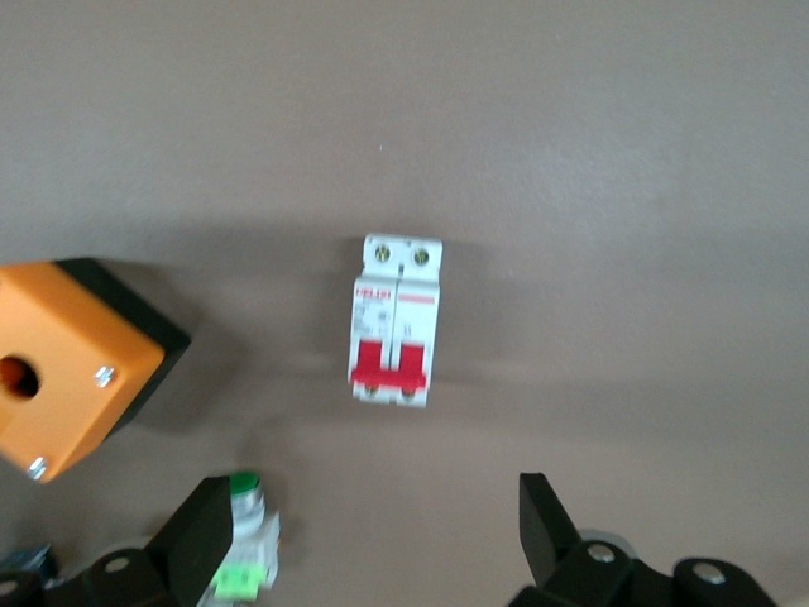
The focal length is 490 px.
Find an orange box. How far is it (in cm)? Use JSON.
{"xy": [70, 361], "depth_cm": 21.3}
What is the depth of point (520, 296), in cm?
26.4
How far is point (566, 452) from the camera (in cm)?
28.0
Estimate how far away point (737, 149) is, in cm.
24.6
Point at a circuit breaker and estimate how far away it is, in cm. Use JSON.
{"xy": [398, 320], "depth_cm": 20.5}
